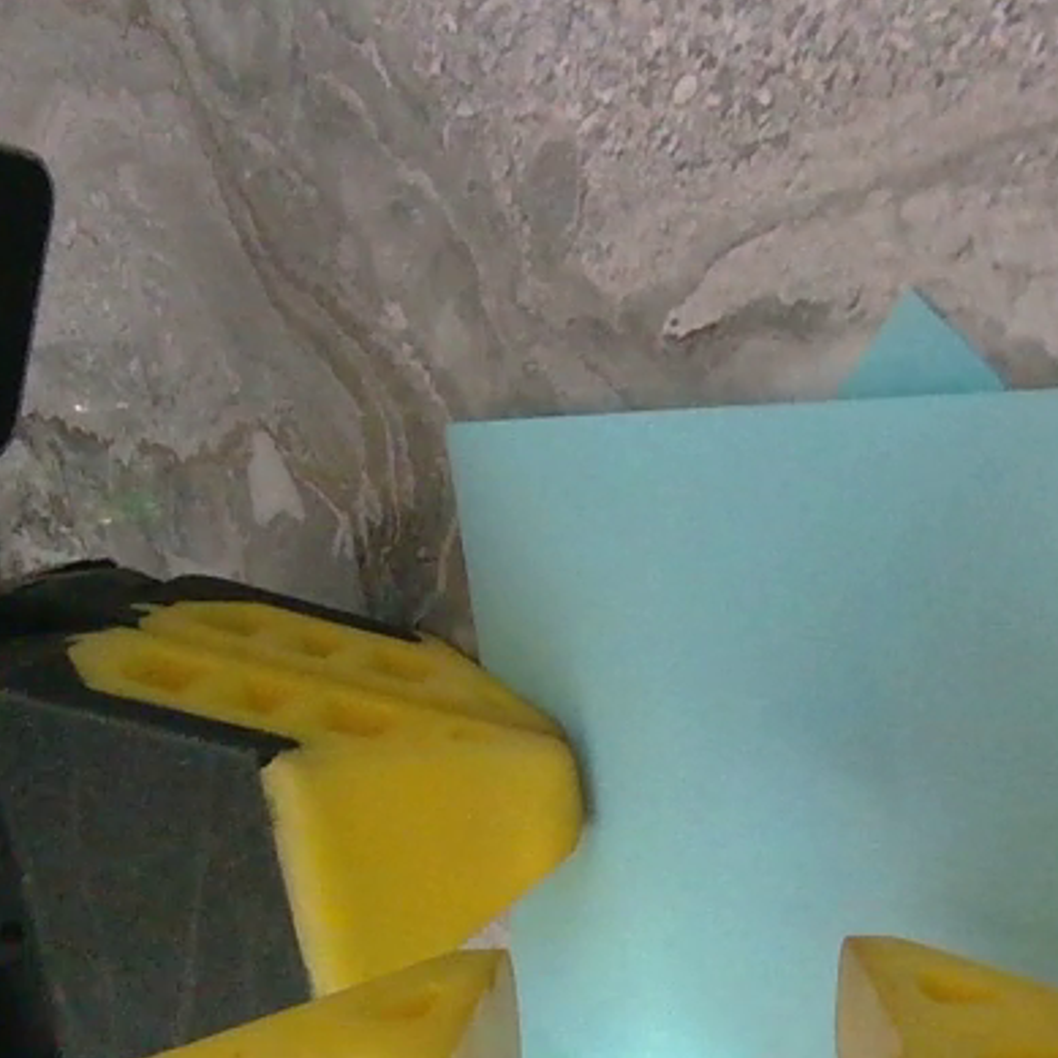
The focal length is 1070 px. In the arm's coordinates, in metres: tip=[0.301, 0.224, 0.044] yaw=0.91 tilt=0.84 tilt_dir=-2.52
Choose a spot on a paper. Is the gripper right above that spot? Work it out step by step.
Paper: at (822, 632)
Going straight down, the gripper lands at: (860, 889)
Offset right in the image ≈ -0.004 m
Offset up in the image ≈ 0.027 m
Image right, in the arm's axes = (cos(yaw), sin(yaw)) = (cos(0.91), sin(0.91)) = (0.614, 0.790)
Image up, in the arm's axes = (-sin(yaw), cos(yaw)) = (-0.790, 0.614)
Move = offset right · image right + offset up · image up = -0.004 · (0.614, 0.790) + 0.027 · (-0.790, 0.614) = (-0.024, 0.013) m
Goal = tip + move = (0.301, 0.224) + (-0.024, 0.013) = (0.277, 0.237) m
Length of the move = √((-0.024)² + 0.013²) = 0.027 m
Lined up (within 0.02 m)? 0.027 ≥ 0.02, so no
